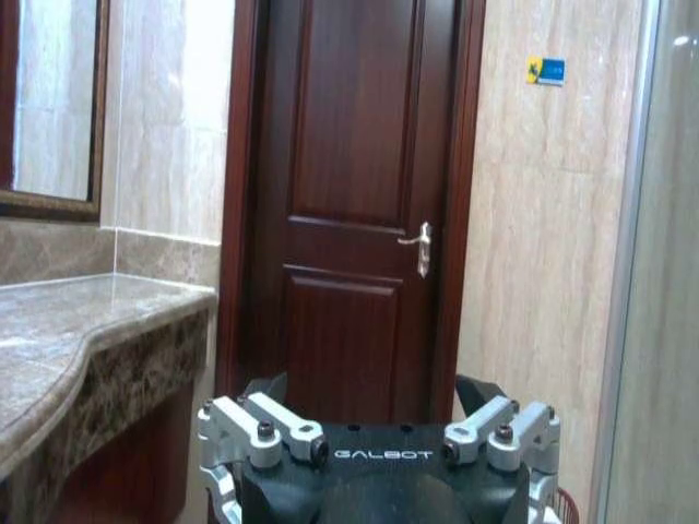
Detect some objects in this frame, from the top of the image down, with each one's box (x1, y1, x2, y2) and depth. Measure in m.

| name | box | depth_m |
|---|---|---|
| dark red wooden door | [240, 0, 457, 422] | 1.294 |
| wood framed mirror | [0, 0, 110, 222] | 1.188 |
| blue and yellow sign | [528, 57, 566, 86] | 1.186 |

